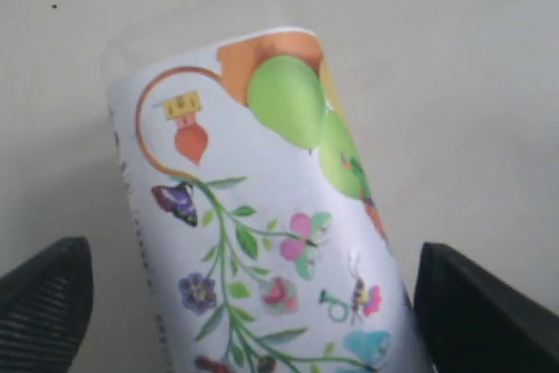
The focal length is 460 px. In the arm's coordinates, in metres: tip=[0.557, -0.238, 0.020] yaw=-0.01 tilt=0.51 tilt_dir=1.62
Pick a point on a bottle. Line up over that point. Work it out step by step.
Bottle: at (280, 300)
Going straight down, the gripper lands at: (261, 273)
Offset right in the image ≈ 0.004 m
Offset up in the image ≈ -0.001 m
Image right, in the arm's axes = (cos(yaw), sin(yaw)) = (cos(-0.01), sin(-0.01)) = (1.000, -0.010)
Image up, in the arm's axes = (-sin(yaw), cos(yaw)) = (0.010, 1.000)
Move = offset right · image right + offset up · image up = 0.004 · (1.000, -0.010) + (-0.001) · (0.010, 1.000) = (0.004, -0.001) m
Goal = tip + move = (0.557, -0.238) + (0.004, -0.001) = (0.561, -0.239) m
Length of the move = √(0.004² + (-0.001)²) = 0.004 m
Lined up before the move (within 0.02 m)? 0.004 < 0.02, so yes
